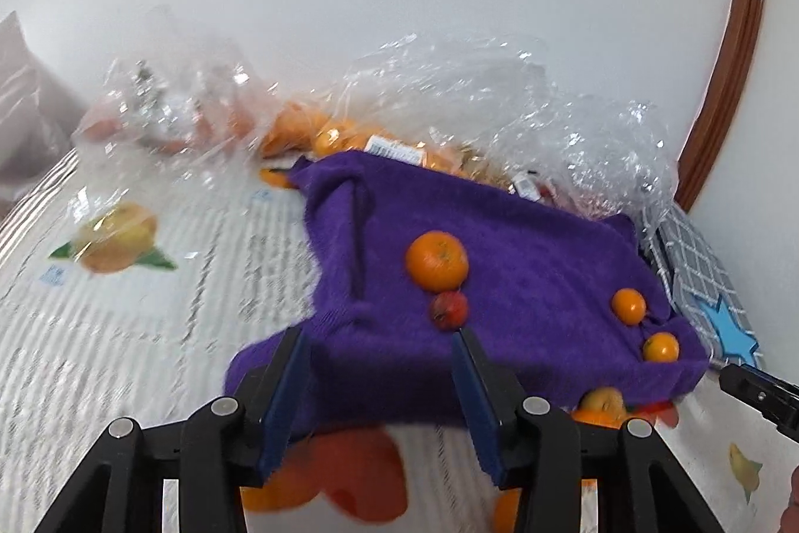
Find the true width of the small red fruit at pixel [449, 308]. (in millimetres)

That'd be about 23 millimetres.

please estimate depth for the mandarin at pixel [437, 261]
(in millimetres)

That's 223 millimetres.

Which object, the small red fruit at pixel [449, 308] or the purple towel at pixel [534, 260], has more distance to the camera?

The purple towel is deeper.

